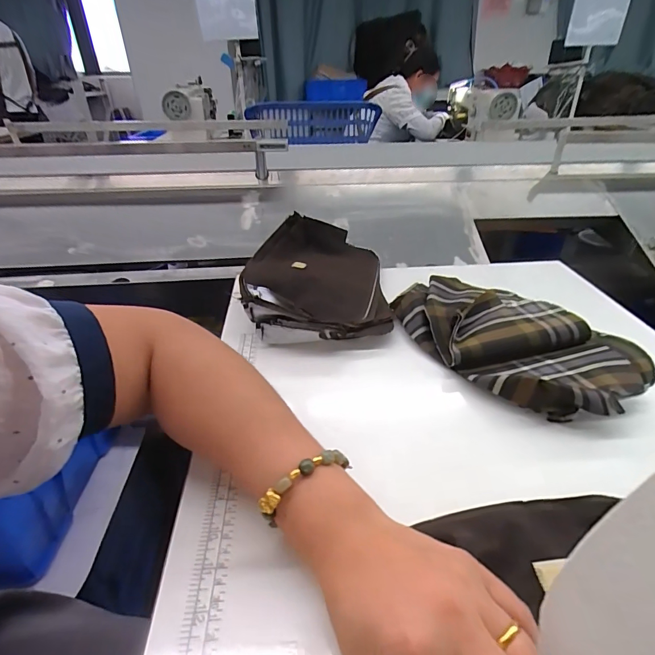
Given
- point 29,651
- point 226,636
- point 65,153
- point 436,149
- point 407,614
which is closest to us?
point 407,614

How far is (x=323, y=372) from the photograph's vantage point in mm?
440

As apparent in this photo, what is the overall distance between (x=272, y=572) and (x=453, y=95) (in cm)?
241.5

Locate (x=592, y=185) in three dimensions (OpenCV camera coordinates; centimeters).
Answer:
(67.2, -35.9, 101.3)

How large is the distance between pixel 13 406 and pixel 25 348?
3.8 centimetres

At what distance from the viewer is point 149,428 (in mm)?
902

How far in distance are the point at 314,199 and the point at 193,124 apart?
0.63m

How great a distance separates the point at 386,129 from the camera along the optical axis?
6.622ft

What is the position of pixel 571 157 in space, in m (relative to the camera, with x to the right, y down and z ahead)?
(0.605, -0.421, 0.992)

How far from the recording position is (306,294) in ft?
1.72

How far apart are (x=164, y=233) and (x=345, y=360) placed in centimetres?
57.6

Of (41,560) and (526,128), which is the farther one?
(526,128)

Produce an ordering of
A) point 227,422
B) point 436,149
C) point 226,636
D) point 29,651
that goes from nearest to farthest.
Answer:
point 226,636
point 227,422
point 29,651
point 436,149

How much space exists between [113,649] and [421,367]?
1.282 ft

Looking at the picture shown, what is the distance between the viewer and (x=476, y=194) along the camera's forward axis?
0.93m

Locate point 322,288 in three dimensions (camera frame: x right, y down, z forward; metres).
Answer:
(-0.006, -0.052, 0.537)

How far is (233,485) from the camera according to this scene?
1.047 feet

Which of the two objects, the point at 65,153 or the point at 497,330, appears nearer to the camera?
the point at 497,330

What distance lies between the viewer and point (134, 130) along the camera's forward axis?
124.6 centimetres

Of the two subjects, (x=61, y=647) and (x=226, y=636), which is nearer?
(x=226, y=636)

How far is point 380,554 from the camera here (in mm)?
227

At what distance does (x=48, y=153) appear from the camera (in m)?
0.88

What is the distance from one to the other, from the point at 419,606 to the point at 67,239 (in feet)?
2.93
